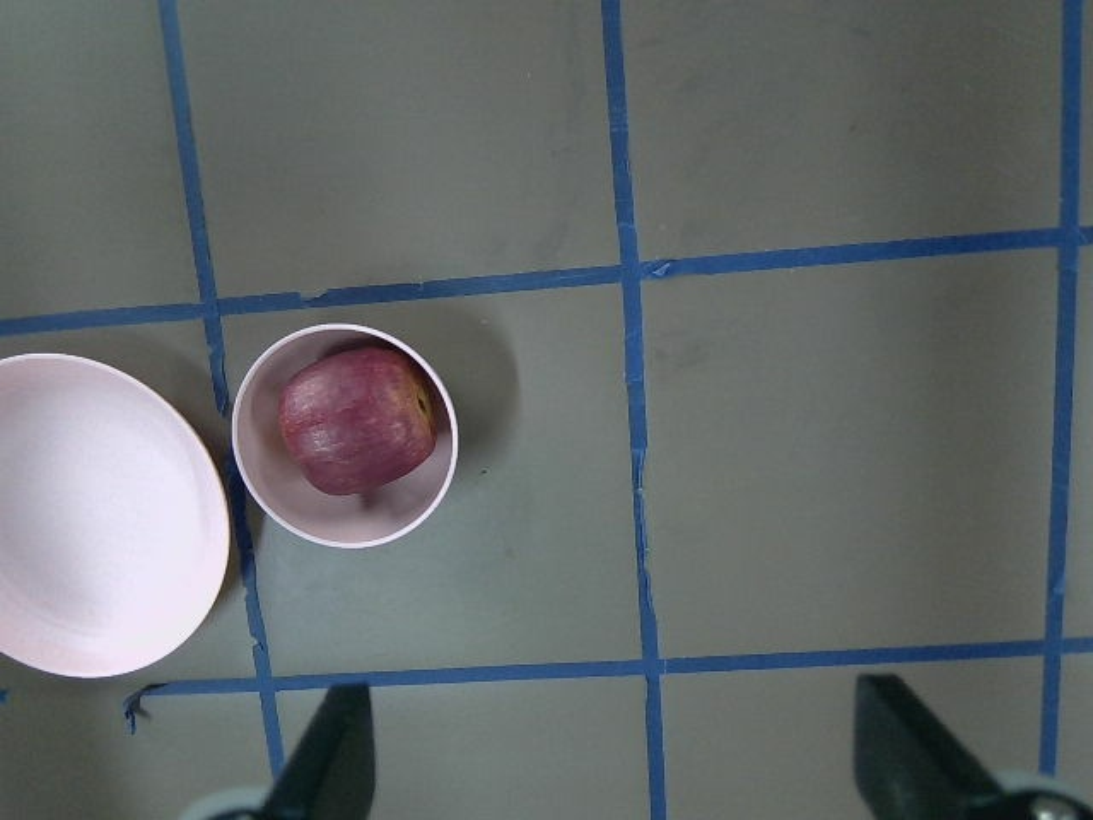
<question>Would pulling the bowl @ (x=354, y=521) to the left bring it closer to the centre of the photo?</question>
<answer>No.</answer>
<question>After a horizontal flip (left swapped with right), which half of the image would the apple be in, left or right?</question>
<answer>Right.</answer>
